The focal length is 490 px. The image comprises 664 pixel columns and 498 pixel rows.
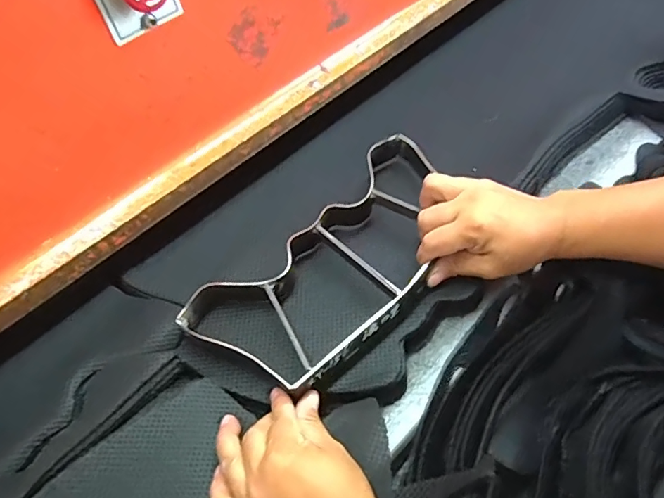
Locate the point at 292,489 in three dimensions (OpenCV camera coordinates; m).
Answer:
(-0.024, 0.150, 0.307)

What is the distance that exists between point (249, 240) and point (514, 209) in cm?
27.6

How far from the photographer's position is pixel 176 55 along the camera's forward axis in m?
0.413

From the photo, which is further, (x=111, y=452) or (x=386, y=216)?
(x=386, y=216)

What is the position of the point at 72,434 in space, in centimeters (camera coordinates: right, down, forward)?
(-20.4, 14.6, 39.4)

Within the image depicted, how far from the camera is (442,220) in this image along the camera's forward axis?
0.414 metres

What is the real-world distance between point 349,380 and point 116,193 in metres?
0.261

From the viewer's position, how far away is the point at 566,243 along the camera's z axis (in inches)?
15.44

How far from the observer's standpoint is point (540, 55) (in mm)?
708

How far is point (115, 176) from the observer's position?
434 millimetres

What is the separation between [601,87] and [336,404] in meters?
0.612

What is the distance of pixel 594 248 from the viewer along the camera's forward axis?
1.274 ft

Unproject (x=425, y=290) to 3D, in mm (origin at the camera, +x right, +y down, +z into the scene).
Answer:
(84, 37, 433)

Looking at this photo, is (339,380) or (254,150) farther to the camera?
(254,150)

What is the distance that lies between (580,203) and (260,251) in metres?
0.318

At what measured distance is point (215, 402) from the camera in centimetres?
40.2

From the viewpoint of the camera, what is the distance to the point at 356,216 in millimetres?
489

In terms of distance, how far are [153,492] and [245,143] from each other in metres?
0.316

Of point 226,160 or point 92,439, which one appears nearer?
point 92,439

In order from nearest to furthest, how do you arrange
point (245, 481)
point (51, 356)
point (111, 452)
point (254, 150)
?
point (245, 481), point (111, 452), point (51, 356), point (254, 150)

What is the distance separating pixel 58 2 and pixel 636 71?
61.4 cm

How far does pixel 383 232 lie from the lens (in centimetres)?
49.2

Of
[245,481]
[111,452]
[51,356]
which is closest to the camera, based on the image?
[245,481]
